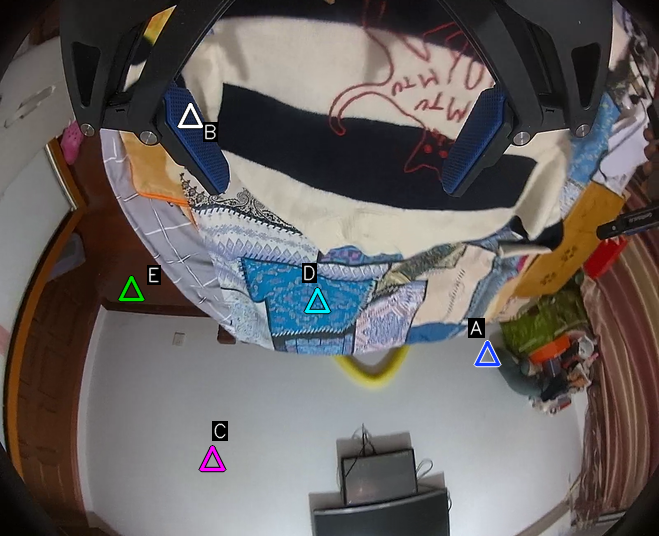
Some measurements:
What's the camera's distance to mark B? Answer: 68 millimetres.
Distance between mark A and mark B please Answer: 1898 millimetres.
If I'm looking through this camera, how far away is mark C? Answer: 980 millimetres.
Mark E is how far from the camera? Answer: 1360 millimetres.
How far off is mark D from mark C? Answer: 1288 millimetres.
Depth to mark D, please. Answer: 558 millimetres.
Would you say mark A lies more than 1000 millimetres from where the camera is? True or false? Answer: True.
